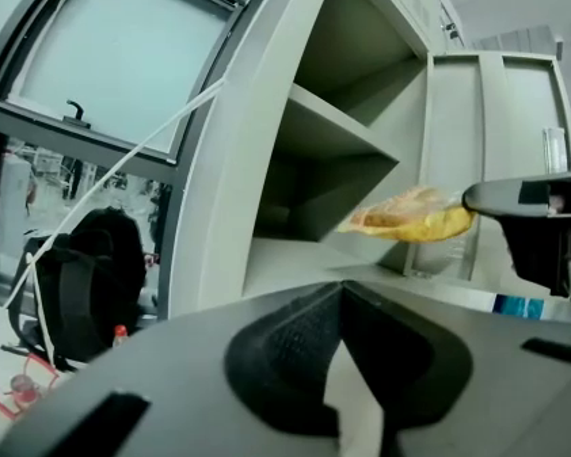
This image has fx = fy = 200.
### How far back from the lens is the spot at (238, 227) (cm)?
About 14.6 centimetres.

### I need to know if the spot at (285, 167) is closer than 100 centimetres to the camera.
Yes.

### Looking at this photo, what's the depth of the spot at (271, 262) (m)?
The camera is 0.268 metres from the spot at (271, 262).

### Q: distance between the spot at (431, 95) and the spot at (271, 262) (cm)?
I get 37.5 centimetres.

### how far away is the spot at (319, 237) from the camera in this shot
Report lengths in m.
0.498 metres, roughly.

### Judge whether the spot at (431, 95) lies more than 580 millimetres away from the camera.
No.

